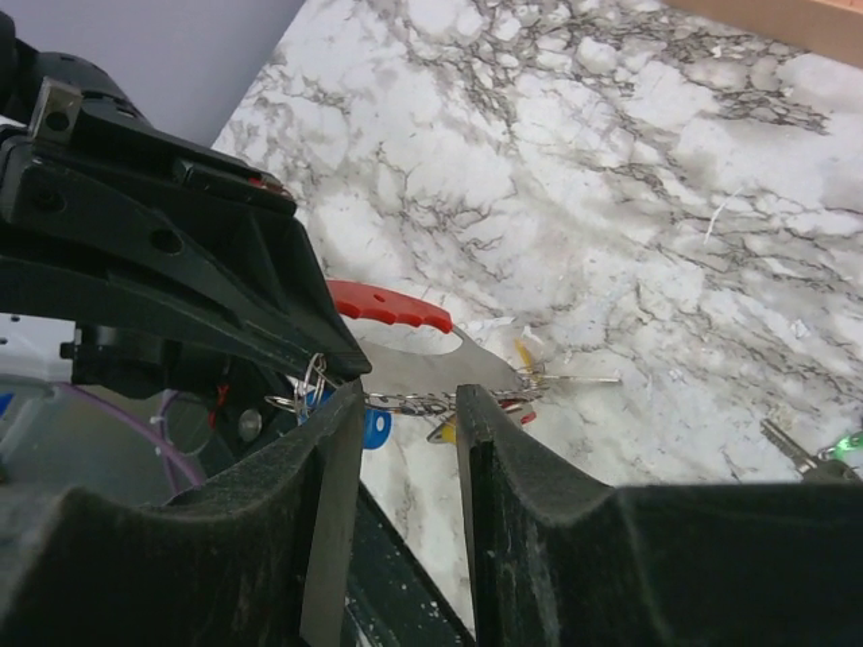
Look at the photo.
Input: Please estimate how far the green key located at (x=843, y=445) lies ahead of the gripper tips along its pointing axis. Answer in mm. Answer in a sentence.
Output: I'd say 38 millimeters.
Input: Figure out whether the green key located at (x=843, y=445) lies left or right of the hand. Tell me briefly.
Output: From what I can see, right.
